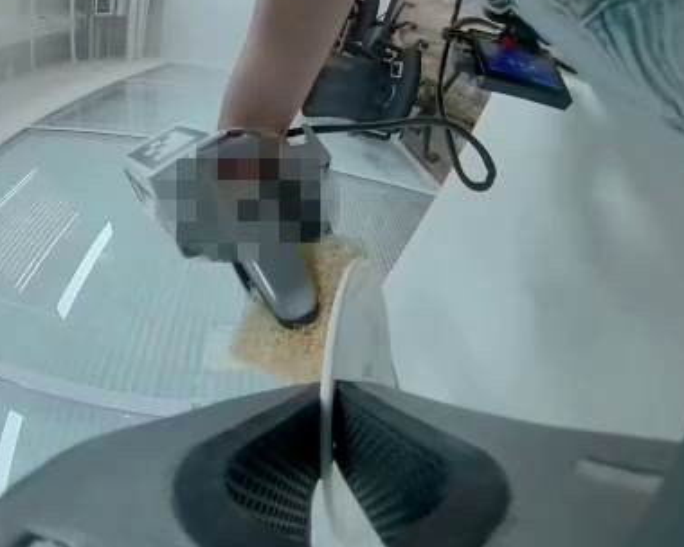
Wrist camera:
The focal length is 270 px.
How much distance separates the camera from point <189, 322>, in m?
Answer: 0.535 m
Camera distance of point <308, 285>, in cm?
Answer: 15.1 cm
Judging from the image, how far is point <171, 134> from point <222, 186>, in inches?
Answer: 2.8 in
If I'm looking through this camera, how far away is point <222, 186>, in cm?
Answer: 16.6 cm
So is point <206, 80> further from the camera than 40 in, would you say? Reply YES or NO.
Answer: YES
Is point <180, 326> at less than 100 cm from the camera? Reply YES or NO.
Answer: YES
